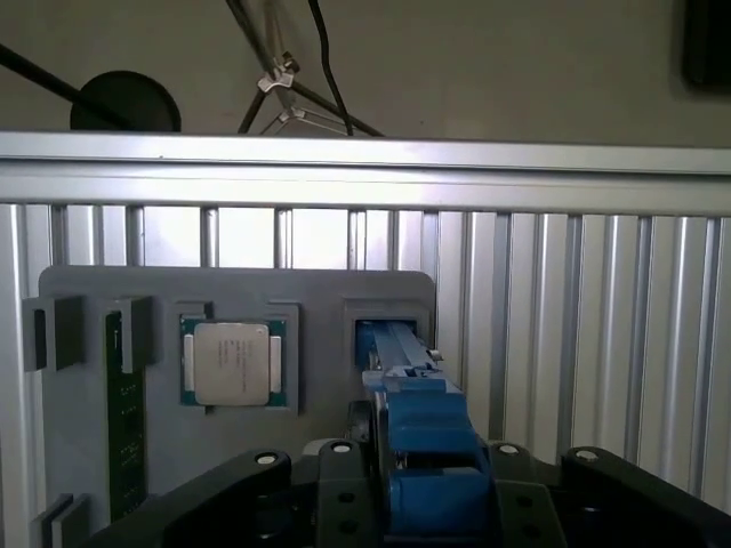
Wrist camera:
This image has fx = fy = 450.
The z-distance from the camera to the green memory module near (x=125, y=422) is 0.223 m.
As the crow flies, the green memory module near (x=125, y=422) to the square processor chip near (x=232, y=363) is 0.061 m.
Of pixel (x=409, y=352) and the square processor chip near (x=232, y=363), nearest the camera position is pixel (x=409, y=352).
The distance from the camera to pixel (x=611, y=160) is 0.248 m.
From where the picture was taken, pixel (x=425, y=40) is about 1.032 m away.
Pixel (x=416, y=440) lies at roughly 0.105 m from the camera.
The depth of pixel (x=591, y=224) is 0.250 m.
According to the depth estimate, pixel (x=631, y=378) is 0.253 m from the camera.
